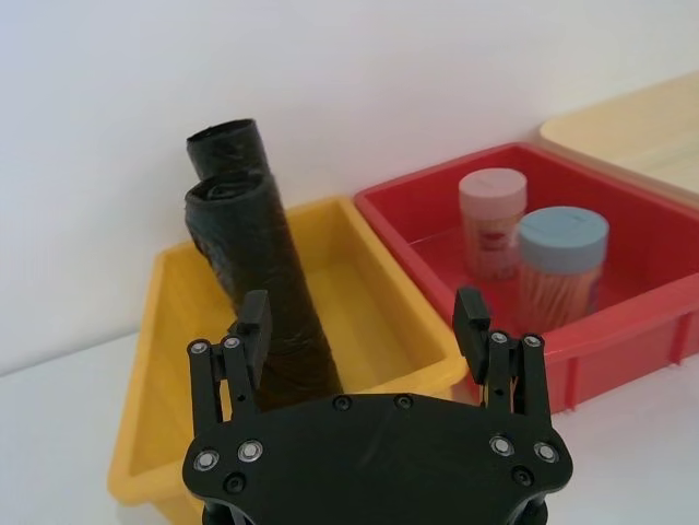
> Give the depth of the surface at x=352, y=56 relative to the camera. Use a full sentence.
The distance between the lens and the surface at x=352, y=56 is 350 mm.
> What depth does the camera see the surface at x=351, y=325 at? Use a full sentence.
Looking through the camera, the surface at x=351, y=325 is about 358 mm away.
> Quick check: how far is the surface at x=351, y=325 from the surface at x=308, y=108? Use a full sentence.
A string stretched from the surface at x=351, y=325 to the surface at x=308, y=108 would measure 182 mm.
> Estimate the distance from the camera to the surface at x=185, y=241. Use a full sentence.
Seen from the camera, the surface at x=185, y=241 lies at a depth of 395 mm.
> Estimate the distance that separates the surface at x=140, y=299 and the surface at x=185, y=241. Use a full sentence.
Going straight from the surface at x=140, y=299 to the surface at x=185, y=241 covers 75 mm.
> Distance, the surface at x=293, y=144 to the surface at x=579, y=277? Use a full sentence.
Measured in 3D, the distance from the surface at x=293, y=144 to the surface at x=579, y=277 is 241 mm.
